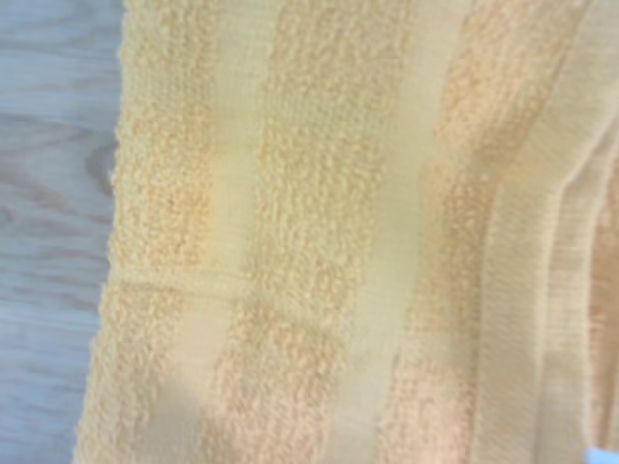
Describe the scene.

A yellow terry towel with smooth bands covers most of this slightly blurry close-up, with its hemmed edges folded at the right. A pale wood-grain surface shows along the left side. A small bit of something whitish-blue is at the bottom right corner.

Please determine how far apart the ribbed yellow towel at 338,241 and the counter at 48,241 are.

approx. 3.3 inches

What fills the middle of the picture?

It is a terry cloth towel with smooth woven bands.

What depth does the camera see the counter at 48,241 at?

approx. 6.7 inches

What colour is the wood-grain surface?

Pale greyish white

